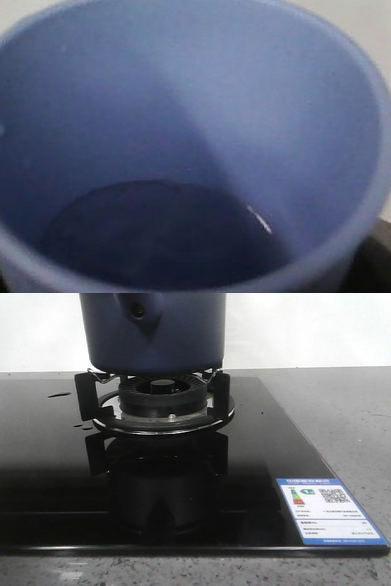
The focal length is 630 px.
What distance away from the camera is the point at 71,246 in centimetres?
15.9

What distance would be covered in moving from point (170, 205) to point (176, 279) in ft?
0.07

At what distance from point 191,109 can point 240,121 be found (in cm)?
1.3

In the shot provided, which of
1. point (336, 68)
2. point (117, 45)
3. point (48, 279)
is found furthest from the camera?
point (117, 45)

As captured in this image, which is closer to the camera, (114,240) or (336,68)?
(336,68)

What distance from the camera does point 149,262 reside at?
0.16 metres

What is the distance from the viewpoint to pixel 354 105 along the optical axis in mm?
126

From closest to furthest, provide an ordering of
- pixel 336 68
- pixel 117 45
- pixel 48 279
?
pixel 48 279
pixel 336 68
pixel 117 45

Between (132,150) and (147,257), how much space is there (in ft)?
0.09

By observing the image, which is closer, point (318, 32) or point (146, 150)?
point (318, 32)

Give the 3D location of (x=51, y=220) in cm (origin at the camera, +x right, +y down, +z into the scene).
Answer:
(-3.6, 1.9, 15.8)

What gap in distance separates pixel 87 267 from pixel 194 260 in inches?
1.09

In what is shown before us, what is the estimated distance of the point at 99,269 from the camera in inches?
6.26

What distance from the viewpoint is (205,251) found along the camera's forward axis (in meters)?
0.17

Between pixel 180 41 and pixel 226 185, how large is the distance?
0.04 meters

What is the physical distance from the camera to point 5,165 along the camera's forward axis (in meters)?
0.13

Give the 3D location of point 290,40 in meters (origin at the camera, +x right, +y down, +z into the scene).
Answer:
(0.021, -0.024, 0.140)

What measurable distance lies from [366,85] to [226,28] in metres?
0.04

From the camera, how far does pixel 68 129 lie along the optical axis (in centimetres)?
15.4

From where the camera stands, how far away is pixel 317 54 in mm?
135

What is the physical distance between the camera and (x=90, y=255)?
0.16m

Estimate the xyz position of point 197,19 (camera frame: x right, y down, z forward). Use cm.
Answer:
(0.1, -3.0, 14.8)

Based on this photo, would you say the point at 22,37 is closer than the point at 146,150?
Yes
